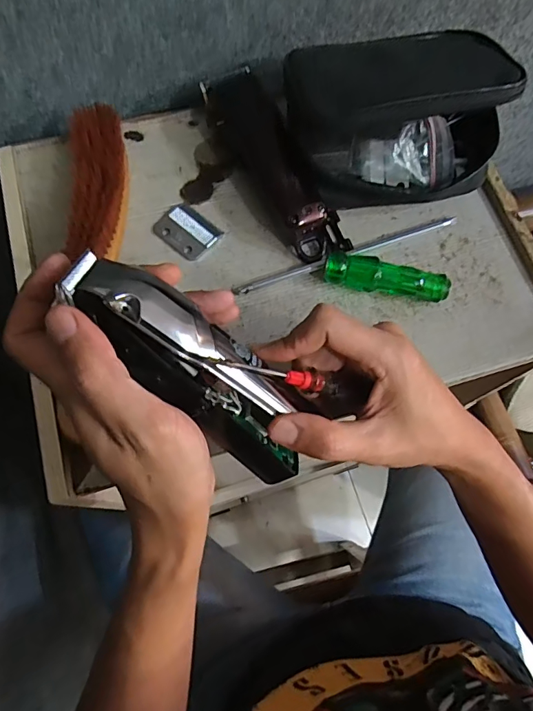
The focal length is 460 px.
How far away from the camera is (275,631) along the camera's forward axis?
535 mm

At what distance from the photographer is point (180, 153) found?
400mm

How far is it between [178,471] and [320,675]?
274mm

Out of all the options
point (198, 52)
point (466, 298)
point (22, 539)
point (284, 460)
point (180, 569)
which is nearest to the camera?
point (180, 569)

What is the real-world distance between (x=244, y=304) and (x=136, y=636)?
8.85 inches

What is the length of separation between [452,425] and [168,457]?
16.9cm

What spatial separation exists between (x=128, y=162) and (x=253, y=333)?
0.19 meters

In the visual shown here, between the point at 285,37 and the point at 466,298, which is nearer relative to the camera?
the point at 466,298

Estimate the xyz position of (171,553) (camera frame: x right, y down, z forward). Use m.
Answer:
(-0.048, 0.101, 0.234)

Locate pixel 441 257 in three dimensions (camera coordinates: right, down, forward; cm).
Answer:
(14.0, -7.9, 37.0)

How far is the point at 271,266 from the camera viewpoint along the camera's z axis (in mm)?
367

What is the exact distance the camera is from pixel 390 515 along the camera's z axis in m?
0.68

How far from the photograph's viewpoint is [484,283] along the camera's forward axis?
1.189 ft

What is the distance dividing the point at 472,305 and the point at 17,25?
1.302 ft

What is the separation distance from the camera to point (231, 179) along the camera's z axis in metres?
0.39

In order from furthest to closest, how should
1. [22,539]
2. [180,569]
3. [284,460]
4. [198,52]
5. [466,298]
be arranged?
[22,539] → [198,52] → [466,298] → [284,460] → [180,569]

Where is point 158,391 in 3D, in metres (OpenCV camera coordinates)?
(-0.055, 0.018, 0.237)

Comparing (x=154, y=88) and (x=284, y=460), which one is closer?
(x=284, y=460)

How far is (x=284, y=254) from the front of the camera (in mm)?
370

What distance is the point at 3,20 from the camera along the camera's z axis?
1.119ft

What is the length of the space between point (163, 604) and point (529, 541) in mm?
243

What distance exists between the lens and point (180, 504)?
0.22 m

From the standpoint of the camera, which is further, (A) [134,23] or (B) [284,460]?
(A) [134,23]
